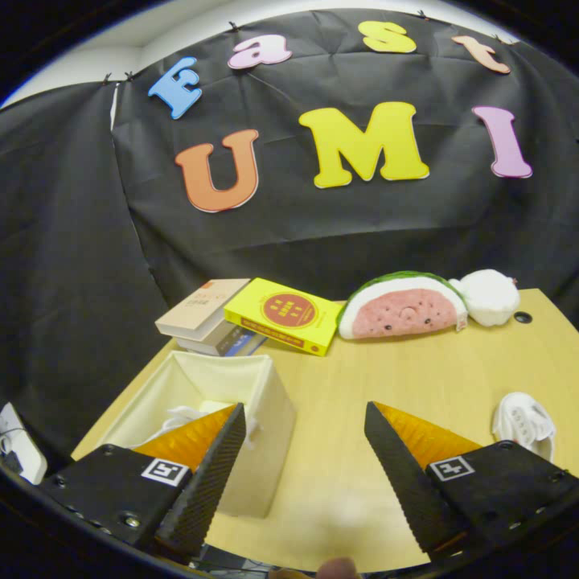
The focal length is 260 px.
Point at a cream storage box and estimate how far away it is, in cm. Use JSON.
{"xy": [203, 383], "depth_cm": 39.3}
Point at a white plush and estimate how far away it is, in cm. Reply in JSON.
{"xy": [486, 288], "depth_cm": 50.5}
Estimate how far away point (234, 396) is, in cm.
40.1
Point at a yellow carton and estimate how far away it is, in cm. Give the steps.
Position in the image: (286, 314)
Edge pixels: (233, 298), (335, 332)
Size in pixels = √((335 − 233)² + (332 − 298)²) = 108 px
Real size ≈ 26.7 cm
Depth = focal length × real size ÷ size in pixels = 260 × 26.7 ÷ 108 = 64.3 cm
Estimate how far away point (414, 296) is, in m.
0.53
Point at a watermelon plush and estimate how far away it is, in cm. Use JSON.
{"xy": [408, 302], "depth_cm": 52.8}
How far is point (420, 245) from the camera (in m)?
0.76
